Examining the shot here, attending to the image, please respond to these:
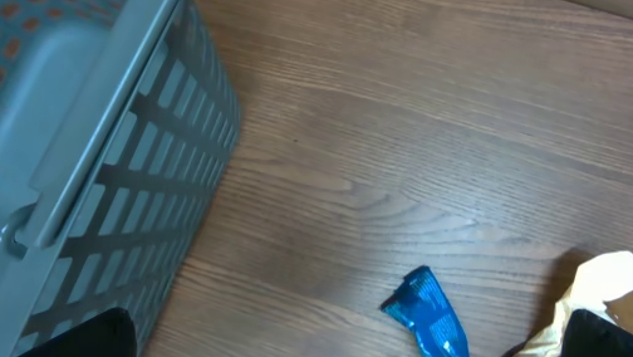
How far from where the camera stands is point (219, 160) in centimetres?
36.9

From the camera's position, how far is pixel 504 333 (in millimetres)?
387

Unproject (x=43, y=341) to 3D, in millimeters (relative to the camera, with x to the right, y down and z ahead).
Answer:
(-127, 76, 195)

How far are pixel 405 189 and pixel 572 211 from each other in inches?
6.73

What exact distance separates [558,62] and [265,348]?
0.425 meters

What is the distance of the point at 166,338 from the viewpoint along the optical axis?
417 millimetres

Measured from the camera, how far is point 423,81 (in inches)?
16.85

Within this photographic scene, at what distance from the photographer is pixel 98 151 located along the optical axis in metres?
0.154

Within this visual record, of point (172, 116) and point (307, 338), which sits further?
point (307, 338)

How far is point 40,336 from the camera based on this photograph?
0.191m

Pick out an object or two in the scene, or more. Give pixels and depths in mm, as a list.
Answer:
- grey basket (52, 150): 151 mm

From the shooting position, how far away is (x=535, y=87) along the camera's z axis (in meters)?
0.416

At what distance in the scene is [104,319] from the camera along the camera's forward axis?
87 millimetres

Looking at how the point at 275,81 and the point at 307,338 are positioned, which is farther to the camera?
the point at 275,81

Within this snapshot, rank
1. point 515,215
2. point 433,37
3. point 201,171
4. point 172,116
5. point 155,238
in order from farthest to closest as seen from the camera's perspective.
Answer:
1. point 433,37
2. point 515,215
3. point 201,171
4. point 155,238
5. point 172,116

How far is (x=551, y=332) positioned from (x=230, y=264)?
1.040 feet

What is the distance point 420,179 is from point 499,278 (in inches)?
4.99

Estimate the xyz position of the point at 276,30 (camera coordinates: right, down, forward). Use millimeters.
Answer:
(-42, -160, 450)
